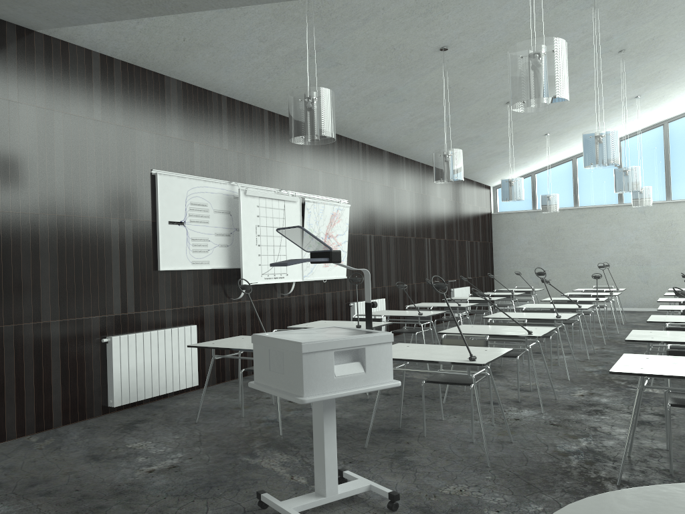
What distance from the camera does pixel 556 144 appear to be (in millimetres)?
13262

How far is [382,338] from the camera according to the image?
303 centimetres

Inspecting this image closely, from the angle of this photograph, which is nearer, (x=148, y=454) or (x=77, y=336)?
(x=148, y=454)

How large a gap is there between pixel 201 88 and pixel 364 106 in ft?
8.37

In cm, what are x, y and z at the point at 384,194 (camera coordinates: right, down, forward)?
(72, -108, 1024)

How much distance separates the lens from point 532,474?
3.57 metres

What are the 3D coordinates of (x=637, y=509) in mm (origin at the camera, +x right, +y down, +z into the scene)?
(641, 549, 1290)

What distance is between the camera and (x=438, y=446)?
415 cm

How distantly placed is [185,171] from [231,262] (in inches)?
45.0

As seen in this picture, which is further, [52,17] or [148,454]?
[52,17]

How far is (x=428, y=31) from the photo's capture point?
265 inches

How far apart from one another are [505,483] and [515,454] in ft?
1.74

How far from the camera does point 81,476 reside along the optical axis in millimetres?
3736

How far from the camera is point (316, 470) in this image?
315cm

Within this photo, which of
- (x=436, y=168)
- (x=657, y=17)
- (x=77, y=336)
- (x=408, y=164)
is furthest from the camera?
(x=408, y=164)

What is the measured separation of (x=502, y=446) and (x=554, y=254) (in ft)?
38.2

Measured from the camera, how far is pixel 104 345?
5281 millimetres

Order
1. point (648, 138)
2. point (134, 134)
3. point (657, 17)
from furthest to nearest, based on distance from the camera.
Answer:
1. point (648, 138)
2. point (657, 17)
3. point (134, 134)

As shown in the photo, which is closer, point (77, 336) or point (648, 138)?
point (77, 336)

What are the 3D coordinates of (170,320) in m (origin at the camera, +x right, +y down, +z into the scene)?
(-1.72, 0.64, 5.96)

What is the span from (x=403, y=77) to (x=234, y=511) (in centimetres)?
599

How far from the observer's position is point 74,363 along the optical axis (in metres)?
5.03

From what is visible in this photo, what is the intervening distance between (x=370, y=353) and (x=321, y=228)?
17.4 ft
